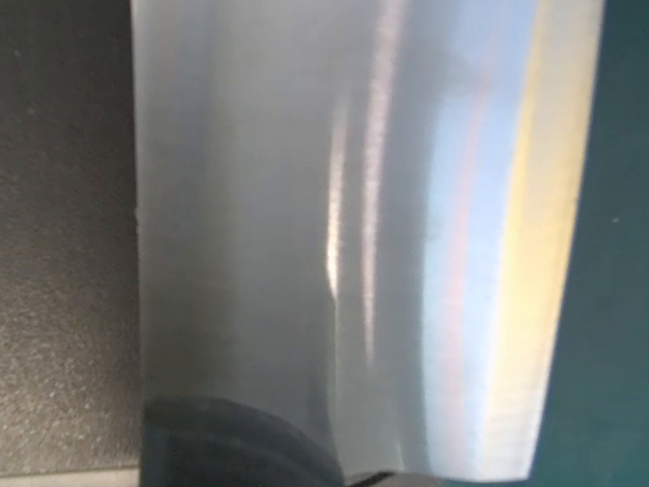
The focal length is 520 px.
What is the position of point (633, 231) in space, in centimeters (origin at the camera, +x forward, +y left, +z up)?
(13.0, -6.1, 0.2)

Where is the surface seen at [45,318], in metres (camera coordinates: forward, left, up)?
(0.097, 0.057, -0.014)

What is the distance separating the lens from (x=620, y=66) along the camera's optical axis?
12.2cm

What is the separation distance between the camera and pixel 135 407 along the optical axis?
10.6cm

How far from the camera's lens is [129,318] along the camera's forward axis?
102 mm

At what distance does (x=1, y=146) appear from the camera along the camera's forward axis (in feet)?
0.291

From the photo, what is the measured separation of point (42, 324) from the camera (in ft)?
0.317

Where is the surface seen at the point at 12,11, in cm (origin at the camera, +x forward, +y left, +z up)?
(8.6, 5.6, 3.9)

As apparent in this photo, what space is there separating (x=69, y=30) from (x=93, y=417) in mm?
73

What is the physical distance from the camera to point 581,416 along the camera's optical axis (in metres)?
0.137

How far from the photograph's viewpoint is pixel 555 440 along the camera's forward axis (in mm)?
136

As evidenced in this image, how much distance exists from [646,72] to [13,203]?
126 mm

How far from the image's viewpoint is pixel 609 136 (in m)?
0.124

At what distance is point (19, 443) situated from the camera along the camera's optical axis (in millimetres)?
100
